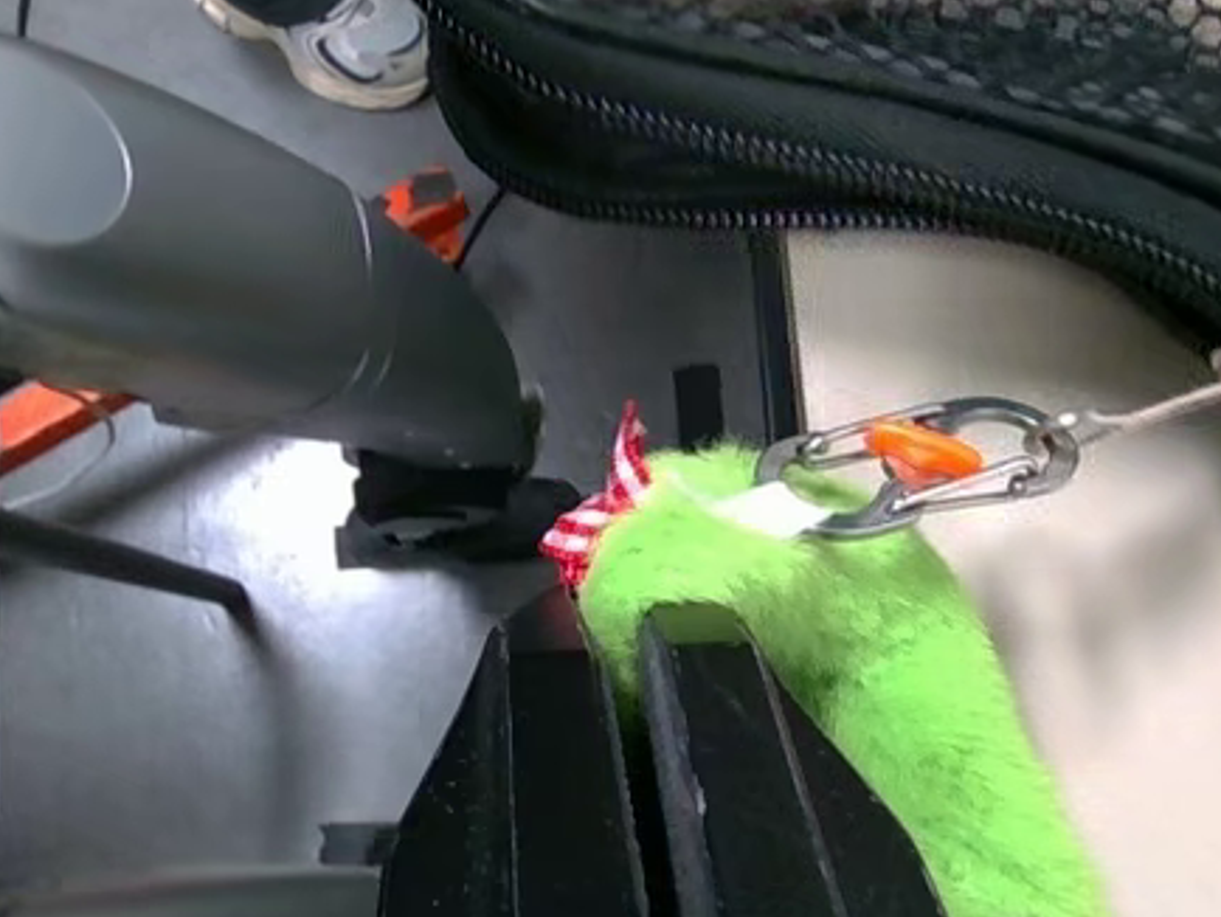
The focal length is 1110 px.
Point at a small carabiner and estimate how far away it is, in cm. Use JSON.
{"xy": [910, 448], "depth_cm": 11.5}
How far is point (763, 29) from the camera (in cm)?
14.5
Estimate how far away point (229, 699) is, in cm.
90.8
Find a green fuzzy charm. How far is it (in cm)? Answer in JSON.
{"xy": [893, 693], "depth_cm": 9.9}
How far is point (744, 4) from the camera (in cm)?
14.7
